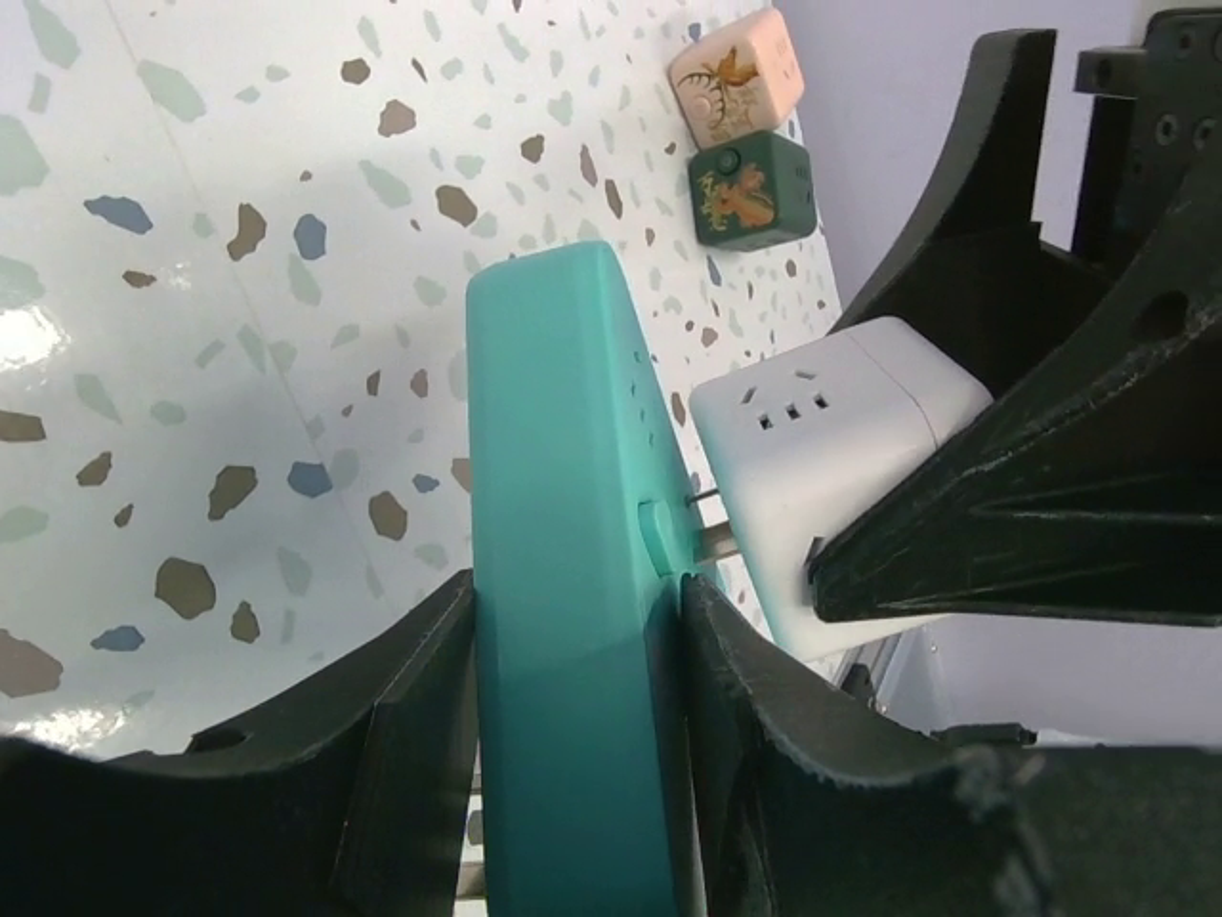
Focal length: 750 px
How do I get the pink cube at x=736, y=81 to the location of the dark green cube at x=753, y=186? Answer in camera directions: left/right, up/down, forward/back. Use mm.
10 right / 60 down / 2 forward
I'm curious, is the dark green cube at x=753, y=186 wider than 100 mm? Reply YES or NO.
NO
